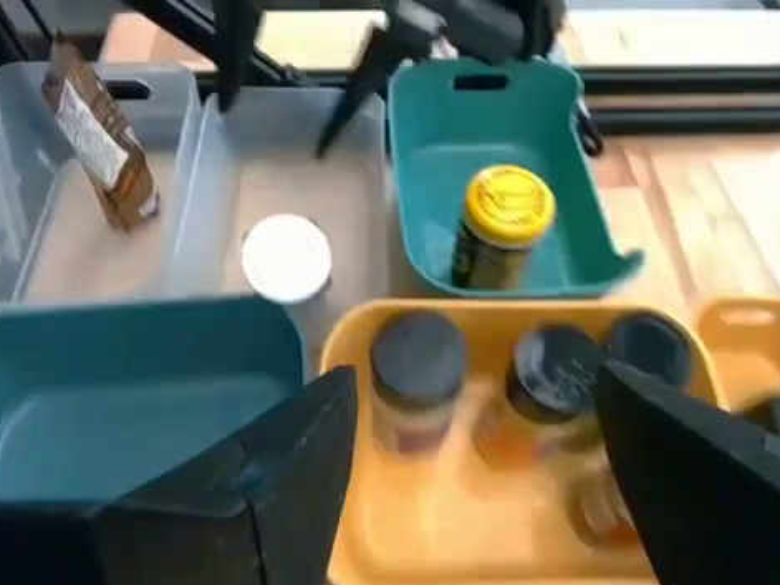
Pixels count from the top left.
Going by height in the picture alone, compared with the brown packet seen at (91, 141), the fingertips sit lower.
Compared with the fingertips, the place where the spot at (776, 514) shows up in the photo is lower.
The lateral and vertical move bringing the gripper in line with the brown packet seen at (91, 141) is 21.7 cm left and 2.9 cm up.
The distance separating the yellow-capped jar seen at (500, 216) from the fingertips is 19.6 cm.
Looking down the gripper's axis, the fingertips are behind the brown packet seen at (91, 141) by 25.4 cm.
